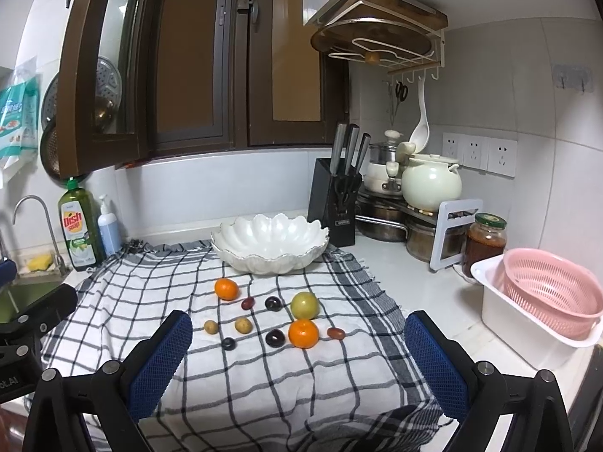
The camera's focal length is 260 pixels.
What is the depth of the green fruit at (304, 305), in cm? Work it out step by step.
True span: about 4.6 cm
Endpoints: (290, 305), (318, 305)
Span in the image = 318 - 290 = 28 px
Depth = focal length * true span / span in the image = 260 * 4.6 / 28 = 42.7 cm
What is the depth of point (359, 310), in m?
0.439
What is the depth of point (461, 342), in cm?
33.4
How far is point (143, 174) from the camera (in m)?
0.632
